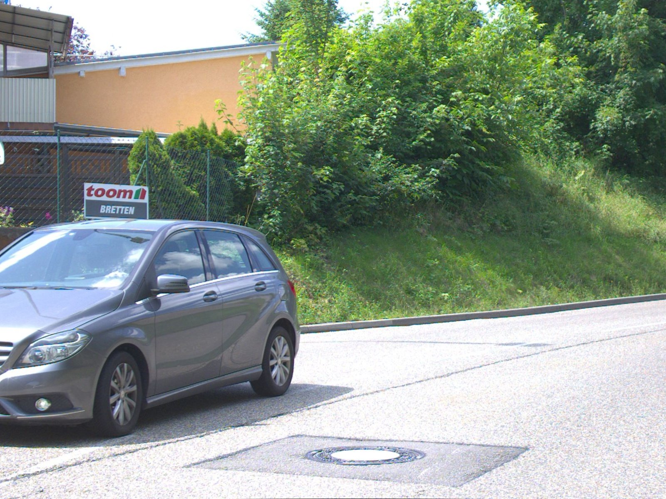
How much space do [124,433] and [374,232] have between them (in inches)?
603

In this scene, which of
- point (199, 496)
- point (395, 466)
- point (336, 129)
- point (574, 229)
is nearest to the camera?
point (199, 496)

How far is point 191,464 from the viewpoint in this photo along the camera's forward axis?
889cm

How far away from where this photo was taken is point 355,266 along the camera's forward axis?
23.7 metres

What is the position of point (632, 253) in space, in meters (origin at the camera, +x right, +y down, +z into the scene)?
(6.65, 0.08, 31.52)

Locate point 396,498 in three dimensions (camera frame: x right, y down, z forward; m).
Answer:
(0.35, 1.35, 7.78)

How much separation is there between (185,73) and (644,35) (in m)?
10.9

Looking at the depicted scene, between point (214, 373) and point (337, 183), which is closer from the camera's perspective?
point (214, 373)

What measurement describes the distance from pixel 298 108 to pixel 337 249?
4.26 m

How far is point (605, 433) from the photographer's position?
10237 mm

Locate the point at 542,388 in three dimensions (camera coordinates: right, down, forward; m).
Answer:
(1.92, 1.27, 13.05)

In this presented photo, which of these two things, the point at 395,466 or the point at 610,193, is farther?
the point at 610,193

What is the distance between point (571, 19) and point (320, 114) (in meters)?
15.0

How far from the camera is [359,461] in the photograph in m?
9.03

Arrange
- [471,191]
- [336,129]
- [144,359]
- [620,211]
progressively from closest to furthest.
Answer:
[144,359] → [336,129] → [471,191] → [620,211]

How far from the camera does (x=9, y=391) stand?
10.0 m

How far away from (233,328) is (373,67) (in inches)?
669

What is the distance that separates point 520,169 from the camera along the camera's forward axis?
1207 inches

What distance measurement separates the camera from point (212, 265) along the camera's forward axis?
12125 mm

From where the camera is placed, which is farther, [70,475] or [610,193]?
[610,193]

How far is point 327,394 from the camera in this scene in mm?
12752

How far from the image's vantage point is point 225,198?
2305 cm

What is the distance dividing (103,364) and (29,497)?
2.27m
